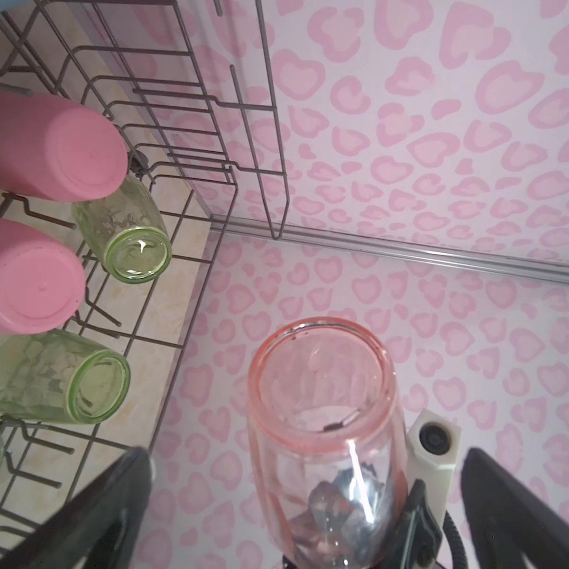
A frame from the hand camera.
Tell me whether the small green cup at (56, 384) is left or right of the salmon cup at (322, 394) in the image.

Left

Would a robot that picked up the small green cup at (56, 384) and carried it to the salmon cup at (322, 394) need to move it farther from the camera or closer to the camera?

Closer

